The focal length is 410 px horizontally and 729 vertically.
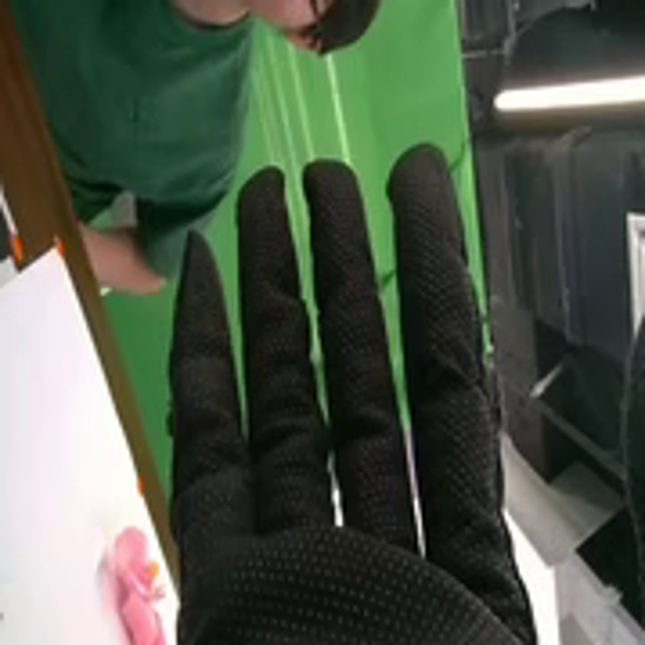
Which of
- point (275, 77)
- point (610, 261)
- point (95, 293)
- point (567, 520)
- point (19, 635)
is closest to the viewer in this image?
point (19, 635)

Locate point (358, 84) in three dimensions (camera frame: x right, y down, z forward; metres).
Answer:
(0.128, -0.469, 1.446)

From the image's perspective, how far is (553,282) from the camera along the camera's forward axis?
2428 mm

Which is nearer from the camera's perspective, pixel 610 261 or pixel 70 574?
pixel 70 574

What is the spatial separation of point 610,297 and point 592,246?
17.3cm

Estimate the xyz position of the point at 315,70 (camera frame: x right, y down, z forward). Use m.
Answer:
(-0.023, -0.485, 1.413)

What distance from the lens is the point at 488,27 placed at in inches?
98.42

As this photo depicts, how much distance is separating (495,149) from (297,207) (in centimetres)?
177.4

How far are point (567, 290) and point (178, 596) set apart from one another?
248.5 cm

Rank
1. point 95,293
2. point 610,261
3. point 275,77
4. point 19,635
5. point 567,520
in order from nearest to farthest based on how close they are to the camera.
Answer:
1. point 19,635
2. point 95,293
3. point 275,77
4. point 610,261
5. point 567,520

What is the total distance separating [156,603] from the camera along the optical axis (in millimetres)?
353

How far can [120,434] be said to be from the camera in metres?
0.41

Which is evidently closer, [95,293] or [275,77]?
[95,293]

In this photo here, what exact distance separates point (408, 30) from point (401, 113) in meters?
0.16

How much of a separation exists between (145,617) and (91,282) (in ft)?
0.68

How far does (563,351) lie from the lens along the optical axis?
2.74 m

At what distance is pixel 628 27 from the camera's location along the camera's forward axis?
1.78 m

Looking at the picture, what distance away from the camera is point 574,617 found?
8.655ft

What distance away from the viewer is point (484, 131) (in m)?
2.74

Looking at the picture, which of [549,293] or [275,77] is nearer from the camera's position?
[275,77]

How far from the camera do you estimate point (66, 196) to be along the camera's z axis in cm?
41.7

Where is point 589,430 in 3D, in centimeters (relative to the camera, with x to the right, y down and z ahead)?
(182.7, 41.6, 269.7)

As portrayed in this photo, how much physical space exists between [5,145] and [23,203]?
26mm
